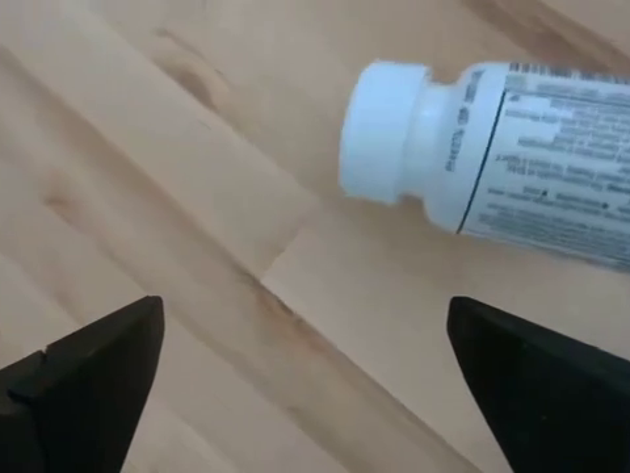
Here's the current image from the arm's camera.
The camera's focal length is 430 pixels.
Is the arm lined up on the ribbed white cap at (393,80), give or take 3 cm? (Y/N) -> N
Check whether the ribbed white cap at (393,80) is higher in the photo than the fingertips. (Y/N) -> Y
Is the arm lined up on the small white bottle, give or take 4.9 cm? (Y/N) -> N
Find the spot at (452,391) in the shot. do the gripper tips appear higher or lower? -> higher
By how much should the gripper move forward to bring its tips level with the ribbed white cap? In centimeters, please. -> about 2.7 cm
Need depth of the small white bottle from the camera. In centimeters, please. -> about 9.8 cm
